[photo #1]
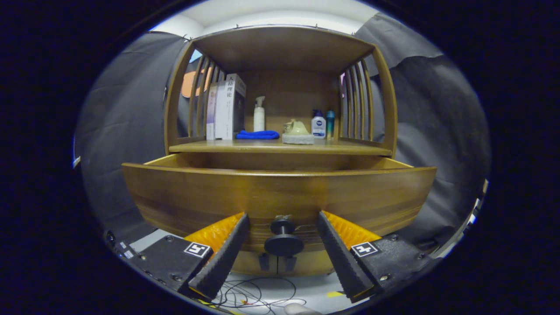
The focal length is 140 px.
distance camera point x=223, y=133 0.437 m
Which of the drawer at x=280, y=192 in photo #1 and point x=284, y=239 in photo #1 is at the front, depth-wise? point x=284, y=239 in photo #1
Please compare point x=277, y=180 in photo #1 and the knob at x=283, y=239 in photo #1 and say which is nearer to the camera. the knob at x=283, y=239 in photo #1
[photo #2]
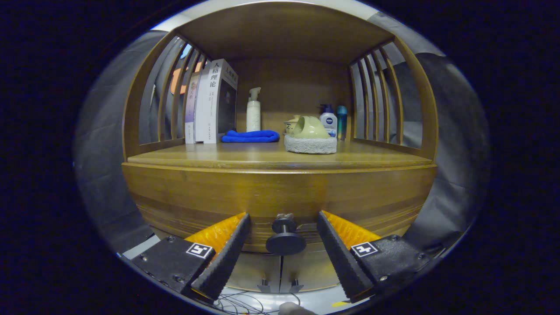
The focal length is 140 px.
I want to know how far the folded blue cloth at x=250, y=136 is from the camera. 0.336 m
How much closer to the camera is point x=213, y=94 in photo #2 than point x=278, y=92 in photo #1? 0.275 m
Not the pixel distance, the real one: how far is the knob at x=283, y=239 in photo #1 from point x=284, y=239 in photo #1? 0.001 m
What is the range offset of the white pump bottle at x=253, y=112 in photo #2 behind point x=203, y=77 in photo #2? 0.142 m
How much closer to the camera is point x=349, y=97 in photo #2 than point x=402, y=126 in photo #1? 0.211 m
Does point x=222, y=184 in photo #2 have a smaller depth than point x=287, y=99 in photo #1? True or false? true
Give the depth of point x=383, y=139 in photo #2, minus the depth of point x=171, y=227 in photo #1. 0.160 m
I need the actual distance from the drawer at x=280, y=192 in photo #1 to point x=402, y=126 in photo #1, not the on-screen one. 0.975 m
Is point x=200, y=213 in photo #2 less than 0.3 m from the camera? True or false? true
